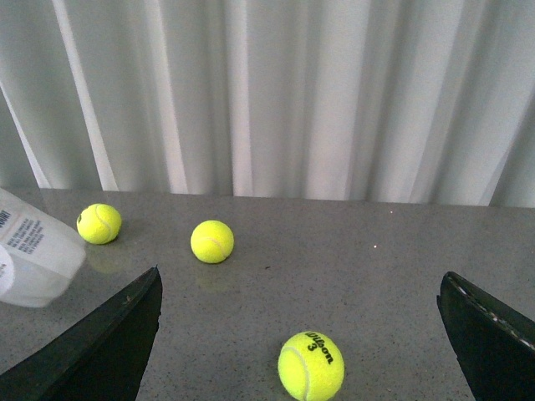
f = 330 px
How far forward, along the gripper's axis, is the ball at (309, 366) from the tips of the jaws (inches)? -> 4.7 inches.
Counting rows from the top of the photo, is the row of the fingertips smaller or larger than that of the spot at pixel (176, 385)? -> Smaller.
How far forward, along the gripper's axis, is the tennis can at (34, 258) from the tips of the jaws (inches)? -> 7.5 inches.
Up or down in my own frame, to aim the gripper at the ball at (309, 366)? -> Down.
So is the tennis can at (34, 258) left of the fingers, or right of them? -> Left.
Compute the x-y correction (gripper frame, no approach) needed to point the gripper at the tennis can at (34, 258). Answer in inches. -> 9.8 inches left, 5.9 inches down.
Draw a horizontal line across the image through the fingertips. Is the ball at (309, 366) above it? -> No.
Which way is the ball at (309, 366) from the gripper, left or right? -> Right.
